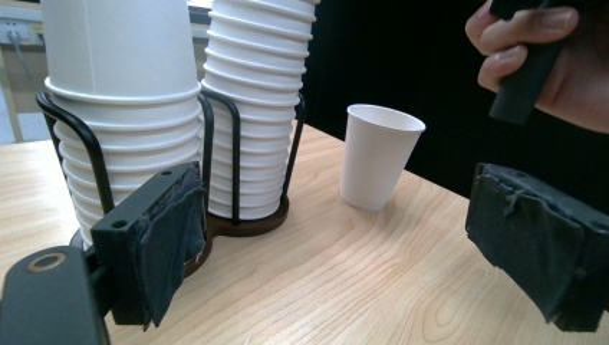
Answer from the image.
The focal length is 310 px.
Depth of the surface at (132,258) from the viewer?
approx. 6.5 cm
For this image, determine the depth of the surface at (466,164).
approx. 109.9 cm
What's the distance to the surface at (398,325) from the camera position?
approx. 23.4 cm
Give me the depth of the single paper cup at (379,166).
approx. 34.2 cm
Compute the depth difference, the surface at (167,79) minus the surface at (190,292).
approx. -5.2 cm
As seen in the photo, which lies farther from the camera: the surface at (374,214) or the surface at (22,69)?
the surface at (22,69)
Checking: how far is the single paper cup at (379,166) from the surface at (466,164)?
approx. 90.1 cm
